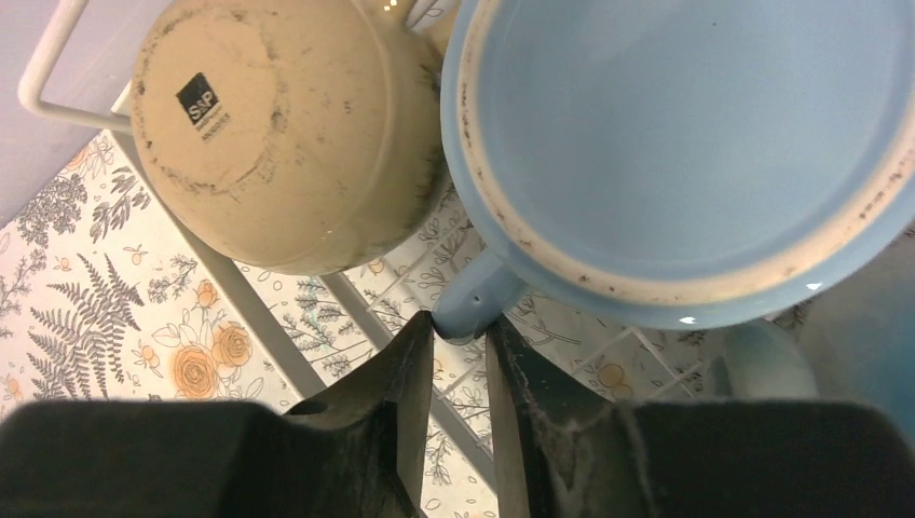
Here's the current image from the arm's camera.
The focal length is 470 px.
Which way must the camera pan, left or right, for the light blue ribbed mug at (x=678, y=134) to leave the frame without ever passing the middle? left
In standard pixel coordinates, does the tan mug at (x=284, y=116) have a larger x-coordinate than the light blue ribbed mug at (x=678, y=134)? no
